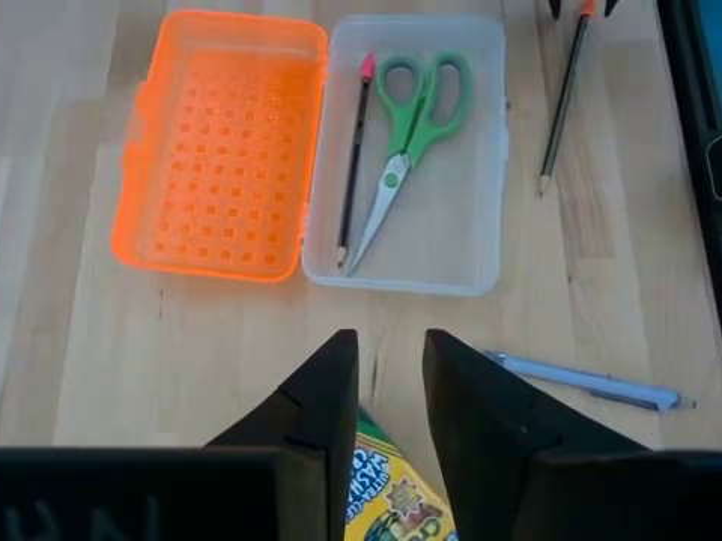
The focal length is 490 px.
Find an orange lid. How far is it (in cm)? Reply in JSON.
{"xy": [221, 142], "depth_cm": 39.7}
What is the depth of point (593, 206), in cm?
35.6
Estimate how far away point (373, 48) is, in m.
0.399
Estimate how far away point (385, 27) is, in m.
0.384
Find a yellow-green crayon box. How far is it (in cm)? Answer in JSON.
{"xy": [397, 511], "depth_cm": 28.8}
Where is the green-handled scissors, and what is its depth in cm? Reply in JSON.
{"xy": [415, 129], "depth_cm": 37.7}
